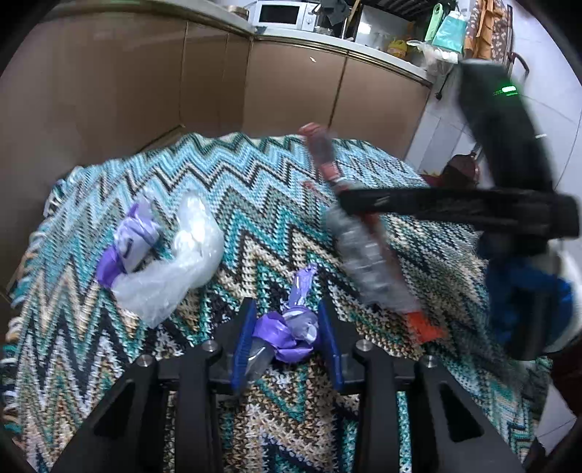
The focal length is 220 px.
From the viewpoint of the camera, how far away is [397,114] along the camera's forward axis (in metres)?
0.894

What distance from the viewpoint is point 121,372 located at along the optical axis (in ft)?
0.280

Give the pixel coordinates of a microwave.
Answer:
[279,15]

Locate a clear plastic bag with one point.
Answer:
(182,262)

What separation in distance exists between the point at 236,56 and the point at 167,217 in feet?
2.920

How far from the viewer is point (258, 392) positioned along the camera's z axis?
101mm

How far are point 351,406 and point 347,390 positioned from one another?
6.2 cm

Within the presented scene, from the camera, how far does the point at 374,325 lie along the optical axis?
141 mm

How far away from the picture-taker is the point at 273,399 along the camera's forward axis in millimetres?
99

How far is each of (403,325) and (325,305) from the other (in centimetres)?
8.2

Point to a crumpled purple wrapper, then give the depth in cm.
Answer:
(286,334), 10.1 cm

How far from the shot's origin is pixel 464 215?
0.077 metres

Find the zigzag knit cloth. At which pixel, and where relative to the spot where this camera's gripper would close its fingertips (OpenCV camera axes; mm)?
(254, 204), offset (-33, -74, 81)

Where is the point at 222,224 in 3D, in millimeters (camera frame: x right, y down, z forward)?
(-56, -18, 185)

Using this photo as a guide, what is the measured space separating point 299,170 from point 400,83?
995 mm

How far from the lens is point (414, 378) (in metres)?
0.059

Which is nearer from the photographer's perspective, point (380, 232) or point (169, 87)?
point (380, 232)

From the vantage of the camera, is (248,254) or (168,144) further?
(168,144)

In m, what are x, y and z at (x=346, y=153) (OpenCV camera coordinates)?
(0.102, -0.160, 0.360)

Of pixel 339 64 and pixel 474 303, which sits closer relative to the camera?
pixel 474 303

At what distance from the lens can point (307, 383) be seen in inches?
4.26
